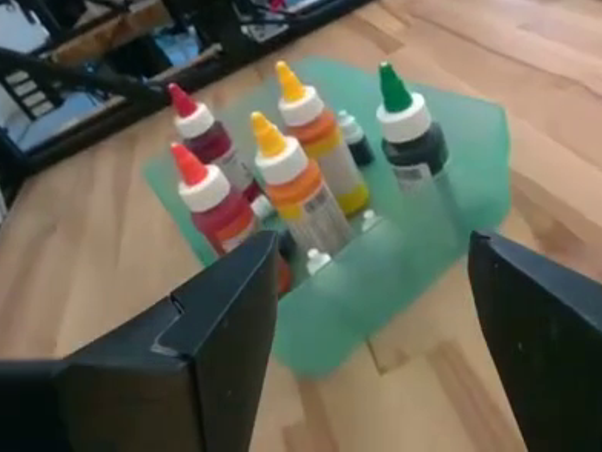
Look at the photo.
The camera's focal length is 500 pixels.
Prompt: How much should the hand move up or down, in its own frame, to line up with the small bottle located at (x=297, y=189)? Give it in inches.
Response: 2.1 in down.

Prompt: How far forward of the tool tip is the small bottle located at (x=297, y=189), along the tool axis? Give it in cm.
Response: 16.5 cm.

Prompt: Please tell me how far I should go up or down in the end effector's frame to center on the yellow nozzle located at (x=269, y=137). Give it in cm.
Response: 2.3 cm down.

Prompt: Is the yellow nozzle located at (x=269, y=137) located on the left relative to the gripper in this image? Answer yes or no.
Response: Yes.

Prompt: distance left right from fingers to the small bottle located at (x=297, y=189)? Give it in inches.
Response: 1.3 in left.

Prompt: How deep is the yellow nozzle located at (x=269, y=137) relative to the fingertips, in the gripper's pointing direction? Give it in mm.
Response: 170 mm.

